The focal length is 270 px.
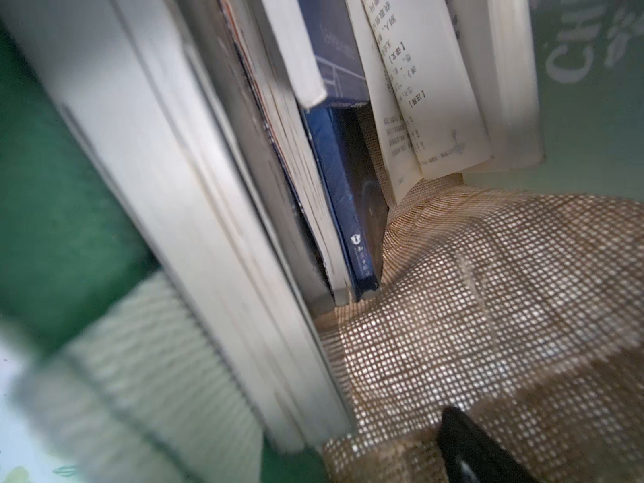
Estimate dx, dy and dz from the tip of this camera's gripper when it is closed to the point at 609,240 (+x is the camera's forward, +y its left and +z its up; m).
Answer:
(0.003, -0.103, 0.054)

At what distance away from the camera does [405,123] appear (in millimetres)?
173

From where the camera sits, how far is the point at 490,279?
10.2cm

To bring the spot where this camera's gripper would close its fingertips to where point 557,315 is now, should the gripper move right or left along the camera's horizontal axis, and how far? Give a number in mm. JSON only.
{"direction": "right", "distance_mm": 79}

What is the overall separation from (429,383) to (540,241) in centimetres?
6.8

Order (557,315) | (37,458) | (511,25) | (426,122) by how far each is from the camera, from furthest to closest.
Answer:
1. (426,122)
2. (511,25)
3. (557,315)
4. (37,458)

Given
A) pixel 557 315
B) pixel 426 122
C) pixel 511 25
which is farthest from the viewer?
pixel 426 122

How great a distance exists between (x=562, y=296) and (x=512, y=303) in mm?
16

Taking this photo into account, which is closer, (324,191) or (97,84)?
(97,84)

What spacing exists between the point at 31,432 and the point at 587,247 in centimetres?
15.8

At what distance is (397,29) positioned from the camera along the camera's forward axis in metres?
0.15

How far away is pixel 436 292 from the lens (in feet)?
0.35

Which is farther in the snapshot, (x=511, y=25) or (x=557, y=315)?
(x=511, y=25)

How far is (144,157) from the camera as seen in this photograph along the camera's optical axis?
0.06 meters

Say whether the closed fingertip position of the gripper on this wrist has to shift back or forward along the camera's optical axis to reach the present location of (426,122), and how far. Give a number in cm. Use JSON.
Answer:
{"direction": "forward", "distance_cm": 7.3}

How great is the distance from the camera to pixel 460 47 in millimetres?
144

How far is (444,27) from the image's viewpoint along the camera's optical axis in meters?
0.14

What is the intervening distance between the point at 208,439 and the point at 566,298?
117 mm

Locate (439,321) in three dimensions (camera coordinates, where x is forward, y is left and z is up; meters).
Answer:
(0.100, -0.044, -0.028)

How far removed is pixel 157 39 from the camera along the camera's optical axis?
0.170 ft

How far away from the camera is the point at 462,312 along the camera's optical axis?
0.10m

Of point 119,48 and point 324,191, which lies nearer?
point 119,48

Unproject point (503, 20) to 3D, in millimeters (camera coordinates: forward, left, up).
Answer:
(120, -78, 89)

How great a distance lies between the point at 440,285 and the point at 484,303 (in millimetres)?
16

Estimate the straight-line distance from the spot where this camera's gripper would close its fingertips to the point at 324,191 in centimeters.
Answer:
8.0

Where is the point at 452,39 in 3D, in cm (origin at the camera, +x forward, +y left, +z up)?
(14.4, -6.8, 9.8)
